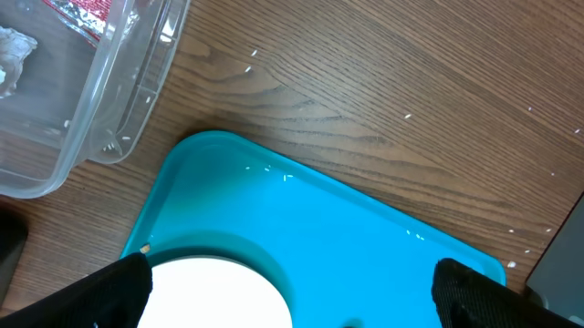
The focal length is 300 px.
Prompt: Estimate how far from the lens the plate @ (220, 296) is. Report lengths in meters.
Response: Close to 0.294 m.

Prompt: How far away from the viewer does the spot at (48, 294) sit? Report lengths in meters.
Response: Estimated at 0.279 m.

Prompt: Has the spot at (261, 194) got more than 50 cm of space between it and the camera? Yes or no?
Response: No

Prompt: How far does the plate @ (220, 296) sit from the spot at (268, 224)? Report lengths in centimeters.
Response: Close to 8.6 cm.

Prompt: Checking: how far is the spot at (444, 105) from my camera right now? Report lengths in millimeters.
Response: 302 mm, roughly.

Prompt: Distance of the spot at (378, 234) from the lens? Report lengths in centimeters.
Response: Approximately 32.1 cm.

